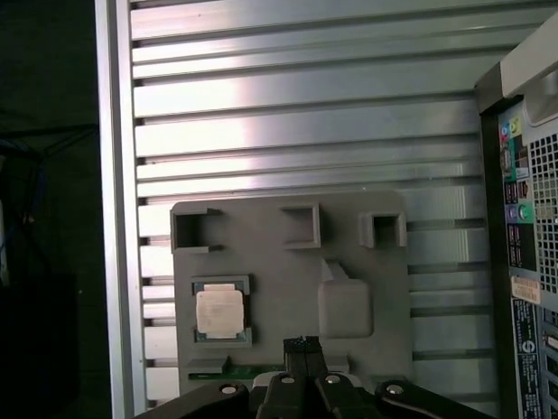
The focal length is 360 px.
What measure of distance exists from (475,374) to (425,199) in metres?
0.17

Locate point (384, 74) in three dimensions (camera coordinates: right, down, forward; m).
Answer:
(0.099, -0.128, 0.338)

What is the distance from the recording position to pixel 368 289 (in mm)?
192

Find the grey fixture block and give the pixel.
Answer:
[283, 283]

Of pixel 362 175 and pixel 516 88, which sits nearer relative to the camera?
pixel 516 88

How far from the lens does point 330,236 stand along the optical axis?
333 millimetres

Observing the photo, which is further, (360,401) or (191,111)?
(191,111)

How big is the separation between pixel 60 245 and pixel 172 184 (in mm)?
1111

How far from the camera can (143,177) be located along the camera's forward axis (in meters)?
0.36

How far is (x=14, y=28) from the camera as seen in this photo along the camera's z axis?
130.9cm

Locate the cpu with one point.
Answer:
(219, 312)

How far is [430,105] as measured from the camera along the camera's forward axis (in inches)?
13.13

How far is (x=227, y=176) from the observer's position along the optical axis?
35.0 centimetres

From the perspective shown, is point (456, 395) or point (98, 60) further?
point (98, 60)

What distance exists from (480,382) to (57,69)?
1.52 meters

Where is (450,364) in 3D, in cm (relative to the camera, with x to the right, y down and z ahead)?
(15.6, 14.1, 32.2)

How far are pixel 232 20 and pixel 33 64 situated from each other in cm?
130.6

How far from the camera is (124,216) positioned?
0.36m

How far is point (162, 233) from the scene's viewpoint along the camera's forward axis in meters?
0.35
